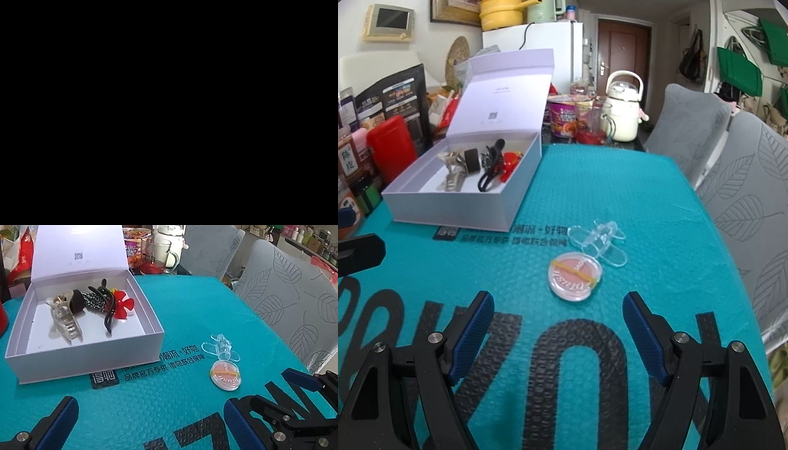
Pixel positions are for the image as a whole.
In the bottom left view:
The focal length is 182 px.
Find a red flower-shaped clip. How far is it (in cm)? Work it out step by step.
Position in the image: (124, 307)
Endpoints: (123, 291), (124, 319)
Apparent size = √((124 − 123)² + (319 − 291)²) = 28 px
True size ≈ 5.3 cm
Depth = focal length × true size ÷ apparent size = 182 × 5.3 ÷ 28 = 34.5 cm
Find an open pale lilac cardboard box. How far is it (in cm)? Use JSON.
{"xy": [79, 334], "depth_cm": 29.3}
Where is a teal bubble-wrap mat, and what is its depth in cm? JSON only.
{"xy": [180, 323], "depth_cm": 35.0}
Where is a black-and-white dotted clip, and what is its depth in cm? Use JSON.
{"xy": [94, 302], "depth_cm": 33.3}
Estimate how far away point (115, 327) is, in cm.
31.9
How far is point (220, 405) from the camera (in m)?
0.232
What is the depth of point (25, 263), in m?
0.316
